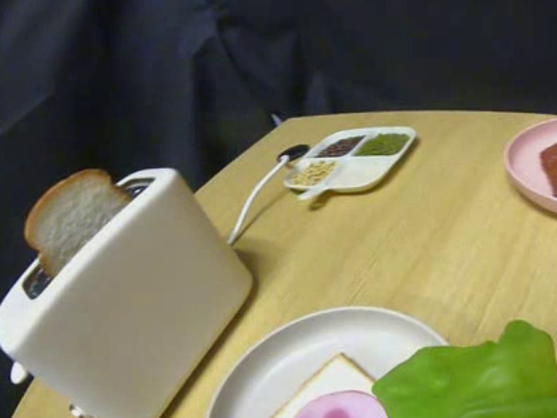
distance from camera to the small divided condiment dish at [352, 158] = 58.2 cm
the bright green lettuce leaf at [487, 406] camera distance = 12.0 cm
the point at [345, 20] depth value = 86.0 cm
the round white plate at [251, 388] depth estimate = 31.7 cm
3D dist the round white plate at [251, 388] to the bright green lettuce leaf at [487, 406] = 23.4 cm
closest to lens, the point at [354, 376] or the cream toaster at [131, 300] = the point at [354, 376]
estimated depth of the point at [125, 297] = 32.8 cm
